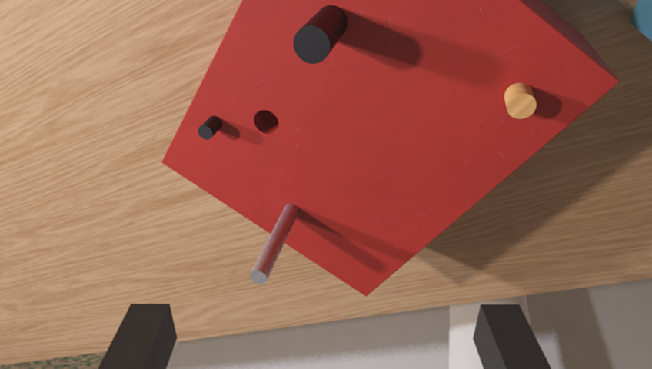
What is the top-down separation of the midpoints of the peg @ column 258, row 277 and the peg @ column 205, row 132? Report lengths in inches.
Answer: 2.6
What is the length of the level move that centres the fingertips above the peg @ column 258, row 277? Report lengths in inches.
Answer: 3.0
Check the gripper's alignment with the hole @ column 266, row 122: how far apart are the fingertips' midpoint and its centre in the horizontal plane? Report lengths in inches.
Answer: 2.4
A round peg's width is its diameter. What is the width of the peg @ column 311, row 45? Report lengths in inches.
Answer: 0.6
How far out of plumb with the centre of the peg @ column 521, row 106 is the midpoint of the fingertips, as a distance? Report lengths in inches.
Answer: 2.5
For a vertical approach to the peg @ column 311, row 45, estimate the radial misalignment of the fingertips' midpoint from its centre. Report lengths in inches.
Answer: 2.2
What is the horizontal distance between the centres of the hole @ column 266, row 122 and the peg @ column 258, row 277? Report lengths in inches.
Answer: 2.2
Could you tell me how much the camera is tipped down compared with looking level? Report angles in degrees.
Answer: 54
